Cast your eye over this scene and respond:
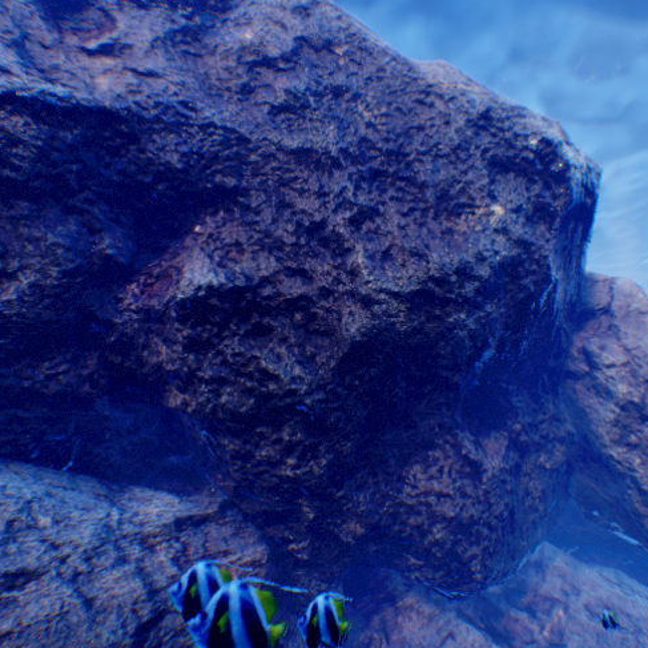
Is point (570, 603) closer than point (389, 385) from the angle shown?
No

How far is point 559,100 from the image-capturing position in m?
11.8

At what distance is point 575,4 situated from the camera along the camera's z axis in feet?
29.5

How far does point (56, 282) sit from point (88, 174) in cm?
87

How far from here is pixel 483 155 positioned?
151 inches

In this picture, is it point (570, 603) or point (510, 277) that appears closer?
point (510, 277)

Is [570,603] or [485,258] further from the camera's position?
[570,603]

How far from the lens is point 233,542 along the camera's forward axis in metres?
3.82

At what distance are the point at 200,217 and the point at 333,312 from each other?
4.70ft

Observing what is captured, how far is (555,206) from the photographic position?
398 cm

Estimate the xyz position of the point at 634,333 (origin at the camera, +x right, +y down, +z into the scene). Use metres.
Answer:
(3.62, 0.10, 4.86)

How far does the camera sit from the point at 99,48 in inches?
142

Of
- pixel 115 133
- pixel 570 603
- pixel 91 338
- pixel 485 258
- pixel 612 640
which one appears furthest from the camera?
pixel 570 603

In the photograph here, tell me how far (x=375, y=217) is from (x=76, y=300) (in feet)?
8.15

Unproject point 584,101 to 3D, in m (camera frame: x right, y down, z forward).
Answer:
(7.52, -6.42, 11.82)

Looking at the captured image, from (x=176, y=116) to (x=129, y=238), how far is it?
3.57ft

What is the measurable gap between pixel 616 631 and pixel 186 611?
5887 mm

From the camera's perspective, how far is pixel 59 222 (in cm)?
321

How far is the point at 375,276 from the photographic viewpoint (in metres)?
3.55

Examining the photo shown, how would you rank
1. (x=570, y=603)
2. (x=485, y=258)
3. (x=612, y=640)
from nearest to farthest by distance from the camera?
(x=485, y=258) < (x=612, y=640) < (x=570, y=603)

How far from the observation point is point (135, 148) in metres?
3.34

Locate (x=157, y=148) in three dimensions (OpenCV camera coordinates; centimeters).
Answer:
(-133, -142, 342)

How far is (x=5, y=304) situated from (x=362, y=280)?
104 inches
